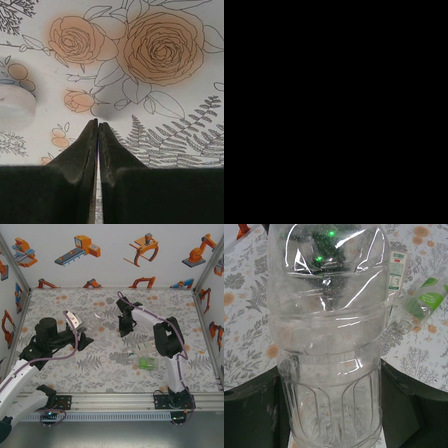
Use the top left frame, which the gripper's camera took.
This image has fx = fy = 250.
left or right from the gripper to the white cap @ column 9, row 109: left
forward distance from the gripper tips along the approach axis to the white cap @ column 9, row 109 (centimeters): 0.5
